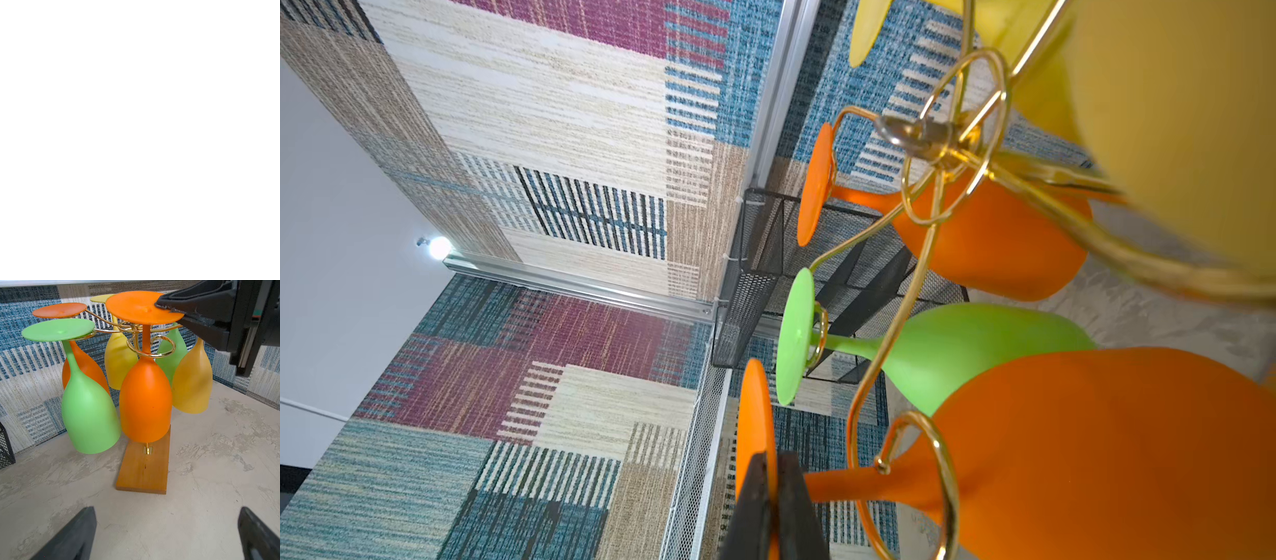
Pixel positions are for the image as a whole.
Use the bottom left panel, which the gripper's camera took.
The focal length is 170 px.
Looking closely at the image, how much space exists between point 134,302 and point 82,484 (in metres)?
0.406

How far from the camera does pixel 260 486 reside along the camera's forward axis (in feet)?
1.300

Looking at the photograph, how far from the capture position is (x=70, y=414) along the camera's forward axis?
25.8cm

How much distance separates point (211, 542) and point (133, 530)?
0.522 feet

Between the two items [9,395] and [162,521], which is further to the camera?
[9,395]

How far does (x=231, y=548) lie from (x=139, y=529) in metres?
0.186

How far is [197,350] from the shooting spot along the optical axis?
30.0 centimetres

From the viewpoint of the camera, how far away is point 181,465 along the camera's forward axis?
0.464 meters

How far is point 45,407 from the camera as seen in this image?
0.559 meters

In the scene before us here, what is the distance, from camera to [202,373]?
303 millimetres

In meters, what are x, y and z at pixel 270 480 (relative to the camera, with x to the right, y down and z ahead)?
(0.336, 0.145, 0.405)

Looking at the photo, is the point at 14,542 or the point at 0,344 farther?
the point at 0,344

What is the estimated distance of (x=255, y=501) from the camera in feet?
1.224

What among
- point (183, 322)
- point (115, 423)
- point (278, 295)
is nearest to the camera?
point (278, 295)

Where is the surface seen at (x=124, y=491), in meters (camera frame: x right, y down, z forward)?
(-0.035, 0.161, 0.428)

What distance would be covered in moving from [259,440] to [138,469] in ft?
1.262

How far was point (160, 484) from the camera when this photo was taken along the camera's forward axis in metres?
0.408

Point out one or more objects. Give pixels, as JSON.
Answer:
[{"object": "orange wine glass", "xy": [145, 399]}, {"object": "wine glass rack", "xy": [144, 469]}]
